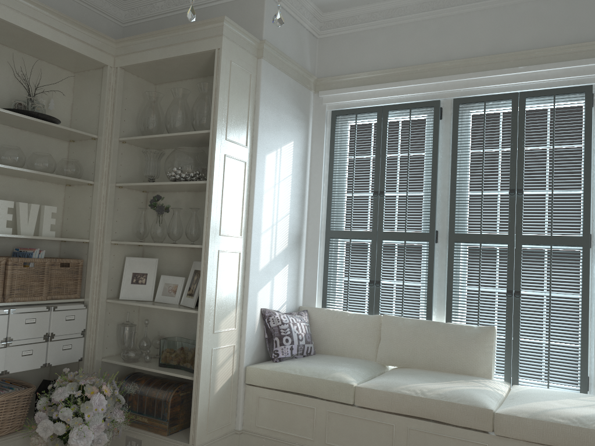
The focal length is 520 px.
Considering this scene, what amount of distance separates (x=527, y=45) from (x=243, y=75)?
6.33 ft

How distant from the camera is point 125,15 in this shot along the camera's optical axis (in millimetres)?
4214

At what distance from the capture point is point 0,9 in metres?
2.97

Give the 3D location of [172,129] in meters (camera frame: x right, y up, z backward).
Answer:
(-0.87, 0.65, -3.58)

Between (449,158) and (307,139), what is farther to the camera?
(307,139)

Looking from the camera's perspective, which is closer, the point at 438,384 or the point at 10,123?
the point at 438,384

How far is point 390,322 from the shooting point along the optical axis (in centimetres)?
367

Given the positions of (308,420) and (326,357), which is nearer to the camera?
(308,420)

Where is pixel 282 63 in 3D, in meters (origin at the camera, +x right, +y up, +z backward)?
(-0.11, 1.17, -3.77)

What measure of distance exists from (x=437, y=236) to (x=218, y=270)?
158 cm

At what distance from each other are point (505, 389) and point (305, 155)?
2.20 metres

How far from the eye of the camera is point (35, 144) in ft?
11.7

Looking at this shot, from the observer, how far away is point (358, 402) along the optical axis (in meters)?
3.03

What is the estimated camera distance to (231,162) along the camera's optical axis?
10.9 feet

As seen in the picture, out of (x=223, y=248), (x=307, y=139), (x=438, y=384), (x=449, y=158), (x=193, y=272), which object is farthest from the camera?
(x=307, y=139)

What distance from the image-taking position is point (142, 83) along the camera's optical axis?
389 centimetres

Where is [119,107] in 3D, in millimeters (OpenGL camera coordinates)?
(-1267, 825, -3666)

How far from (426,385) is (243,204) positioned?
1604mm

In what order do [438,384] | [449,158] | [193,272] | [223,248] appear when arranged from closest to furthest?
[438,384], [223,248], [193,272], [449,158]

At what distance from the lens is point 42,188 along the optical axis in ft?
11.9

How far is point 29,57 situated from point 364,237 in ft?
8.80

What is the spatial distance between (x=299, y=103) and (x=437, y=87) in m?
1.04

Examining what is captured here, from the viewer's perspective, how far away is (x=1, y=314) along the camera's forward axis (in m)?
2.97
